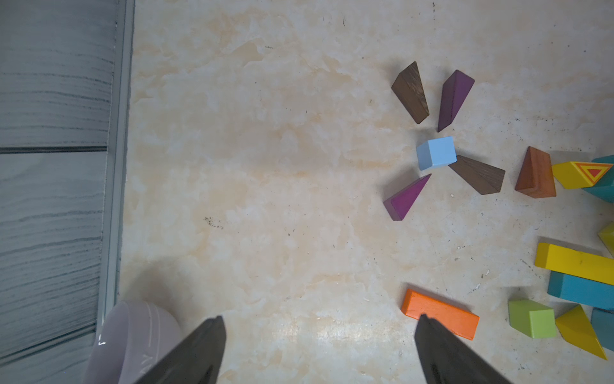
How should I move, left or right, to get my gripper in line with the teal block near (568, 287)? Right, judging by the image.
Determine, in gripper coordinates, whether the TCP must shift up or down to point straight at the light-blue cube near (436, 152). The gripper should go up.
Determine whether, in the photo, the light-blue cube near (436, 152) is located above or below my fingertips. In the photo, the light-blue cube near (436, 152) is above the fingertips.
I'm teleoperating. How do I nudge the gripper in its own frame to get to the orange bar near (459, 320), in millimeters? Go 174 millimeters right, 146 millimeters down and 109 millimeters forward.
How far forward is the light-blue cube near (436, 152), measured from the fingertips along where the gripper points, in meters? Around 0.190 meters forward.
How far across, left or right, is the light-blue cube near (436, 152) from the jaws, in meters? Probably 0.144 meters right.
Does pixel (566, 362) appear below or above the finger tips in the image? In the image, pixel (566, 362) is below the finger tips.
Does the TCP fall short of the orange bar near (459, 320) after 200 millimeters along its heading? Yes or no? no
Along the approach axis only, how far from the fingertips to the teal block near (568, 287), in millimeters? 128 millimeters more.
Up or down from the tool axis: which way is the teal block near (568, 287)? To aim directly at the teal block near (568, 287), the end effector must shift, in its own frame, down.
